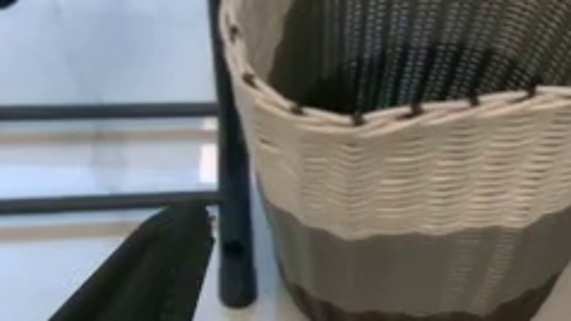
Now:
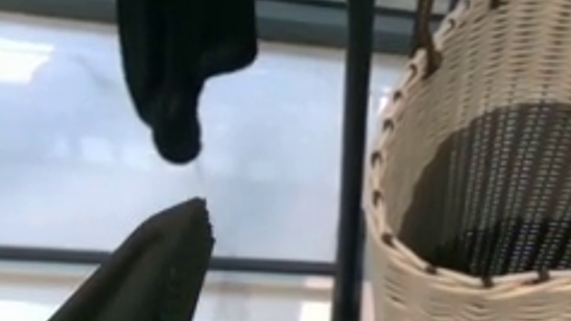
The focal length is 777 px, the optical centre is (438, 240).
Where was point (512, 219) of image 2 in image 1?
[398, 45]
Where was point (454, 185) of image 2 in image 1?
[331, 12]
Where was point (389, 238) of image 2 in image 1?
[251, 78]
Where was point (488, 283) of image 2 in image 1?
[358, 121]
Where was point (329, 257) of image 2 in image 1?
[209, 96]
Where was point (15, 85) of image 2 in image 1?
out of view
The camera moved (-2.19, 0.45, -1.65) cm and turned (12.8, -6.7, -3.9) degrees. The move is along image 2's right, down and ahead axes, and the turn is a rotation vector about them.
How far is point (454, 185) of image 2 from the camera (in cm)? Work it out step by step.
Same point in image 1: (331, 12)
Lens distortion: small
Corrected for the turn = (331, 12) rotated by (-12.8, 6.7, 3.9) degrees = (434, 190)
Disparity in x = 434 - 454 = -20 px
Pixels from centre = 434 - 438 = -4 px
Depth = (focal length · move right - pixels from centre · move ahead) / disparity = (777 · (-2.19) - (-4) · (-1.65)) / (-20) = (-1701.63 - 6.6) / (-20) = -1708.23 / (-20) = 85.4 cm
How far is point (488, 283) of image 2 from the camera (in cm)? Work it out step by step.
Same point in image 1: (358, 121)
Lens distortion: small
Corrected for the turn = (358, 121) rotated by (-12.8, 6.7, 3.9) degrees = (452, 294)
Disparity in x = 452 - 488 = -36 px
Pixels from centre = 452 - 438 = 14 px
Depth = (focal length · move right - pixels from centre · move ahead) / disparity = (777 · (-2.19) - 14 · (-1.65)) / (-36) = (-1701.63 - (-23.1)) / (-36) = -1678.53 / (-36) = 46.6 cm
